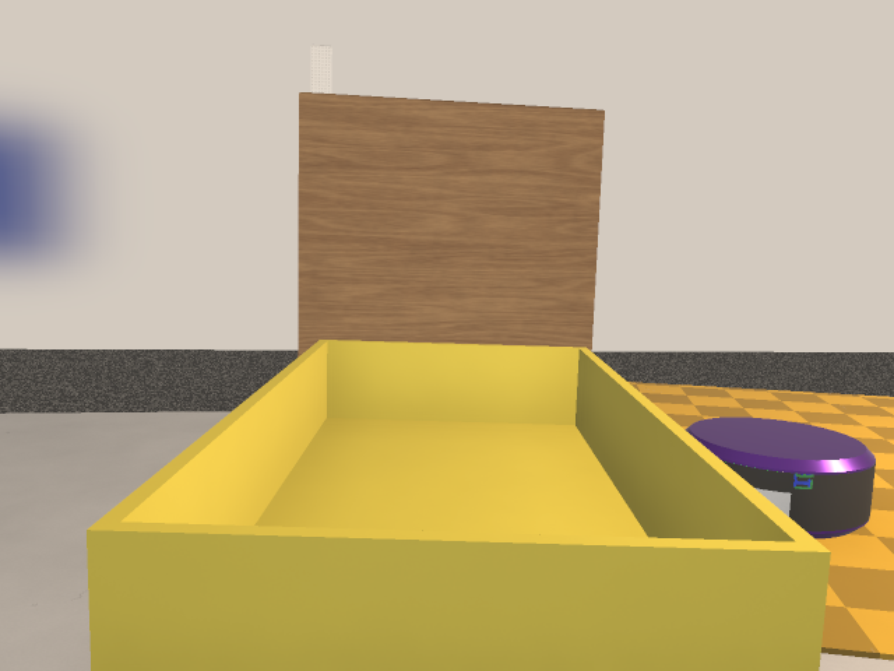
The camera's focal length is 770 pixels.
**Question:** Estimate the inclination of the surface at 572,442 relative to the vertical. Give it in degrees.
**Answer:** 90°

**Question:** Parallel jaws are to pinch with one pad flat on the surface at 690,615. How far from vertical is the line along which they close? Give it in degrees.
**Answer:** 90°

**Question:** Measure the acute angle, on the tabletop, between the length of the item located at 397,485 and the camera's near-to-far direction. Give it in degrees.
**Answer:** 0°

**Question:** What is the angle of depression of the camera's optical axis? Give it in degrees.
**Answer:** 8°

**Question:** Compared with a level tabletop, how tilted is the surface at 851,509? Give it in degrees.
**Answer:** 90°

